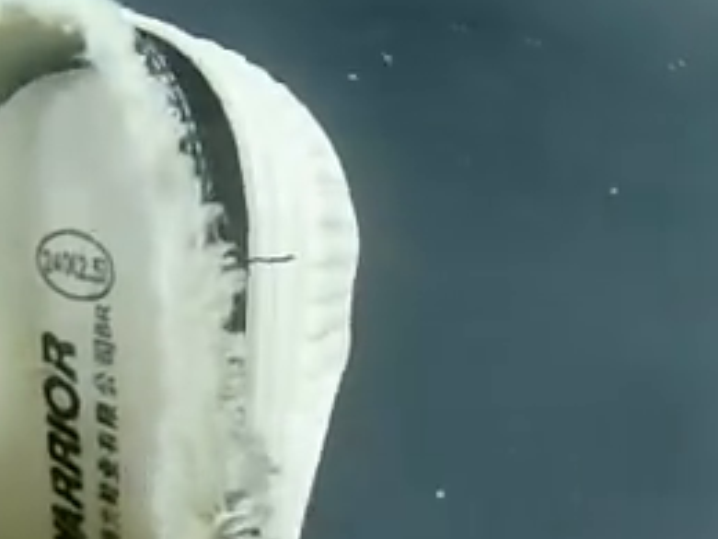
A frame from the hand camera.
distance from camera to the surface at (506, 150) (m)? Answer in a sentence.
Looking through the camera, the surface at (506, 150) is about 0.244 metres away.
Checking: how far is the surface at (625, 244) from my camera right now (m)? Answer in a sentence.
From the lens, the surface at (625, 244) is about 0.236 metres away.
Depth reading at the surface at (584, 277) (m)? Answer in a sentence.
Measured from the camera, the surface at (584, 277) is 0.238 metres away.
